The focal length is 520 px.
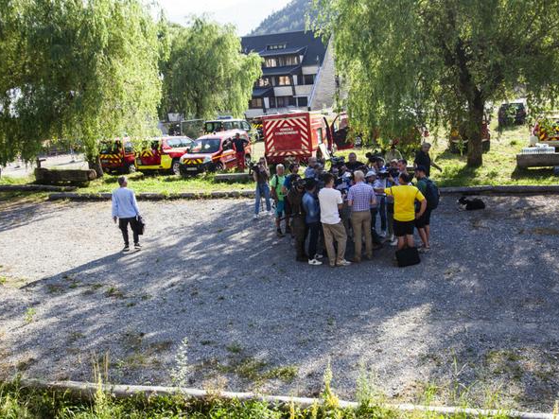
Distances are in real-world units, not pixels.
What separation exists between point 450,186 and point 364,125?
320 cm

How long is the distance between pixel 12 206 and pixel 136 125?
17.3 ft

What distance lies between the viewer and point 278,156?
70.9 feet

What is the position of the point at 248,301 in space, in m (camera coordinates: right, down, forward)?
(-0.52, 1.52, 8.70)

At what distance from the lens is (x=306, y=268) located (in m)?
10.1

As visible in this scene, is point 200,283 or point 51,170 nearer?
point 200,283

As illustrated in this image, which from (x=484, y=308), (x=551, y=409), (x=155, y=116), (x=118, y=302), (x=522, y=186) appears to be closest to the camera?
(x=551, y=409)

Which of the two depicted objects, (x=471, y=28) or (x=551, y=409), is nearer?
(x=551, y=409)

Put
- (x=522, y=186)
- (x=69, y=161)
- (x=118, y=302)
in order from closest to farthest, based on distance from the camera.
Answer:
(x=118, y=302) → (x=522, y=186) → (x=69, y=161)

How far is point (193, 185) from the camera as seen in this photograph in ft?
62.6

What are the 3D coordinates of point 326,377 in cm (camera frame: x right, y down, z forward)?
(50, 178, 552)

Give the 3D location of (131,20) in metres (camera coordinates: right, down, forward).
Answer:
(-5.49, -7.04, 19.64)

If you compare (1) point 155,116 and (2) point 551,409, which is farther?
(1) point 155,116

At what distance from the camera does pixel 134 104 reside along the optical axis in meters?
19.9

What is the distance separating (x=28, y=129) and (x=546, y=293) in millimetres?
17573

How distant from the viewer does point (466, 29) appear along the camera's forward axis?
14645mm

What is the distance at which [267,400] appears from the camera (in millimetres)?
5621

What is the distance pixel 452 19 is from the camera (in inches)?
571

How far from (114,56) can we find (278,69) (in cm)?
5529

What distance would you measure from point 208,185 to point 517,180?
1021cm

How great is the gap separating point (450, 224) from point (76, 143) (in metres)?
14.2

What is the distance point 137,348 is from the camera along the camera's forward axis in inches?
286

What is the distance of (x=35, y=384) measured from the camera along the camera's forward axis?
21.1ft
